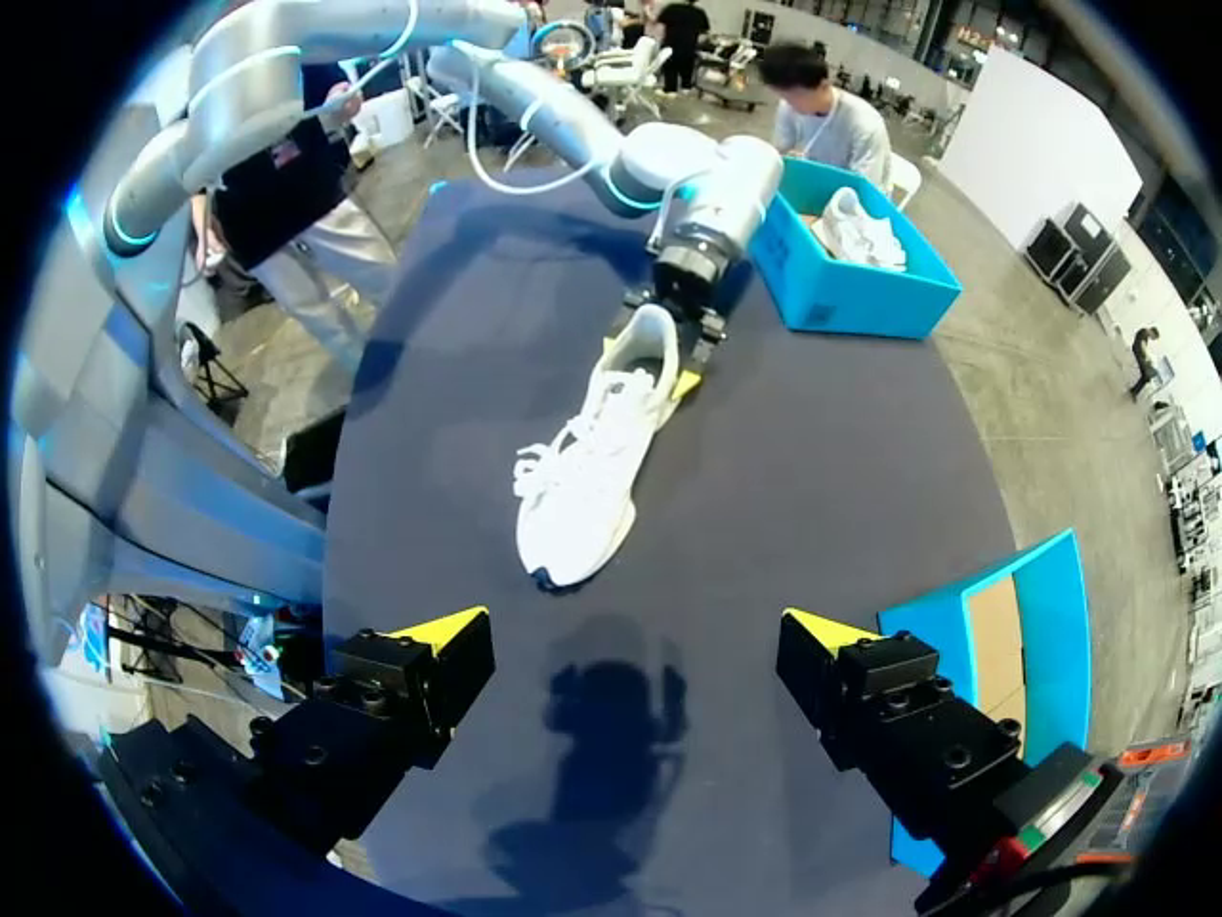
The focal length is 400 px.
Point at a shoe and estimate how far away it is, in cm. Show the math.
Location: (575, 478)
Opposite edges: (541, 586), (640, 309)
Size in pixels = √((640 − 541)² + (586 − 309)²) = 294 px
Physical size ≈ 29.3 cm
Distance from the camera = focal length × physical size / size in pixels = 400 × 29.3 / 294 = 39.9 cm
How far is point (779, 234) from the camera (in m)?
0.50
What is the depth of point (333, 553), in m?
0.38
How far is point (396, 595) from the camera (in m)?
0.37
